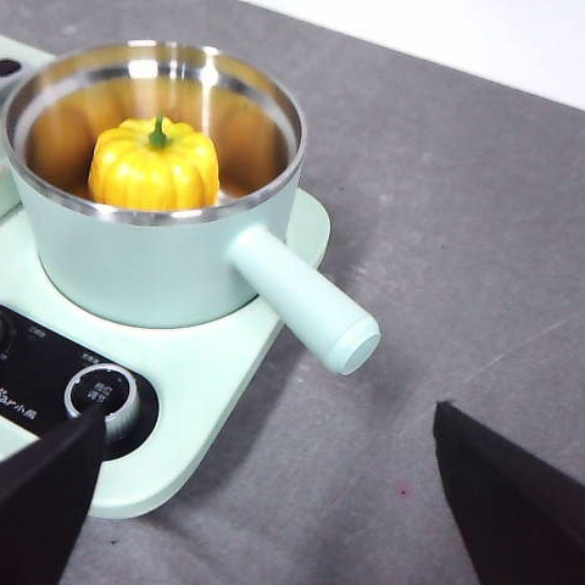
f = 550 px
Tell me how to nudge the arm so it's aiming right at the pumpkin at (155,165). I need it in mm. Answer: left 67, then up 24
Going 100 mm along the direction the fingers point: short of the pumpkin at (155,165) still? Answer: Yes.
